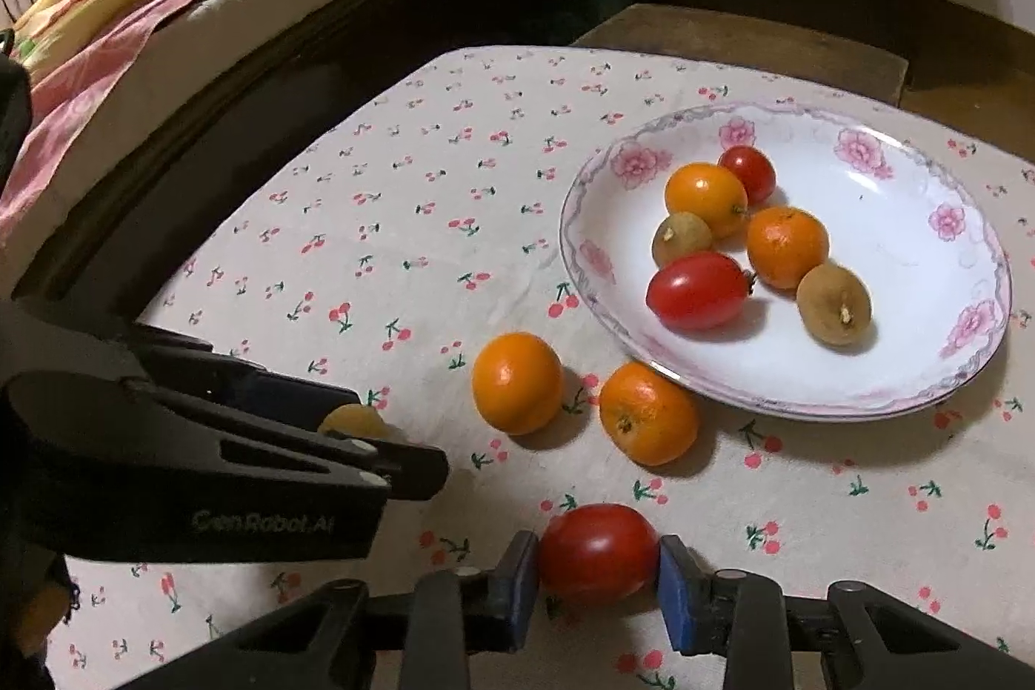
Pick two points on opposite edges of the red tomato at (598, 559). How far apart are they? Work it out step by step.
Real span ≈ 2.6 cm
Endpoints: (598, 504), (598, 605)
Apparent span = 605 - 504 = 101 px
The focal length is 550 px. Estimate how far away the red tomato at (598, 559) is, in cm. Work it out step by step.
Depth = focal length * real span / apparent span = 550 * 2.6 / 101 = 14.2 cm
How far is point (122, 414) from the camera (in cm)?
7.6
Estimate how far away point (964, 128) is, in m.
0.702
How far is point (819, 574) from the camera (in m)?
0.162
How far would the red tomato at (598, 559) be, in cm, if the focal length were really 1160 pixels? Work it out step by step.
Depth = focal length * real span / apparent span = 1160 * 2.6 / 101 = 29.9 cm
